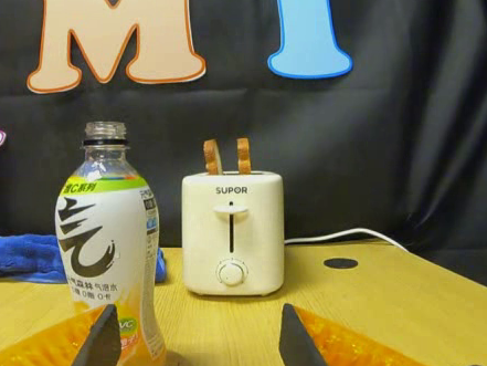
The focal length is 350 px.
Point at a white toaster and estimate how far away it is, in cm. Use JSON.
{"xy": [231, 204], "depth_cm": 39.6}
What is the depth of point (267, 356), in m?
0.26
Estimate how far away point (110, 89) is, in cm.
68.5
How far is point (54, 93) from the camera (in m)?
0.69
